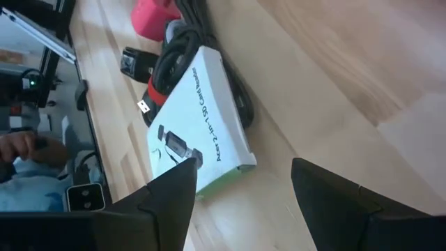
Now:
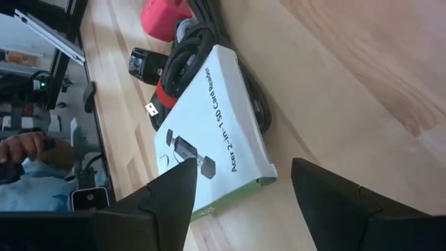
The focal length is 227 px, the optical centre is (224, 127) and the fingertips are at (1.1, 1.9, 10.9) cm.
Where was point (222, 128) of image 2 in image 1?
[208, 123]
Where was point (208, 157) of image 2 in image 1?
[196, 149]
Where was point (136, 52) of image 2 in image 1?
[127, 51]
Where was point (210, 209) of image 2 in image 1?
[199, 197]
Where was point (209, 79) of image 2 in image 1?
[196, 78]
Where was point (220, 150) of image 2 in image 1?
[206, 143]
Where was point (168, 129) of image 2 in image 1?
[159, 125]
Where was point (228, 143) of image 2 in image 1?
[214, 135]
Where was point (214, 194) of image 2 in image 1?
[202, 183]
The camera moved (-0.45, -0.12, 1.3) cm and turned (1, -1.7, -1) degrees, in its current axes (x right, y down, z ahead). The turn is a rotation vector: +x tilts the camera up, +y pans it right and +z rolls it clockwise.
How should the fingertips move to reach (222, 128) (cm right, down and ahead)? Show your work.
In image 1: (208, 123)
Lens distortion: small
Without the rotation = (208, 123) rotated by (-1, 1.7, 1) degrees = (215, 127)
Disparity in x = 215 − 222 = -7 px, too small to triangulate
Estimated depth ≈ 11.8 cm
Right of the camera = (x − centre x) × depth ÷ focal length = (222 − 224) × 11.8 ÷ 227 = -0.1 cm
Down from the camera = (y − centre y) × depth ÷ focal length = (128 − 127) × 11.8 ÷ 227 = 0.1 cm
Offset = (right, down, depth) − fingertips = (-0.1, 0.1, 11.8) − (1.1, 1.9, 10.9) = (-1.2, -1.8, 0.9) cm
Between the fingers? maybe
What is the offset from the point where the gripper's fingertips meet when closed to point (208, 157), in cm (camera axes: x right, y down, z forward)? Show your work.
In image 1: (196, 149)
Lens distortion: small
Without the rotation = (196, 149) rotated by (-1, 1.7, 1) degrees = (202, 152)
Disparity in x = 202 − 208 = -6 px, too small to triangulate
Estimated depth ≈ 12.7 cm
Right of the camera = (x − centre x) × depth ÷ focal length = (208 − 224) × 12.7 ÷ 227 = -0.9 cm
Down from the camera = (y − centre y) × depth ÷ focal length = (157 − 127) × 12.7 ÷ 227 = 1.7 cm
Offset = (right, down, depth) − fingertips = (-0.9, 1.7, 12.7) − (1.1, 1.9, 10.9) = (-2.0, -0.2, 1.8) cm
Between the fingers? no
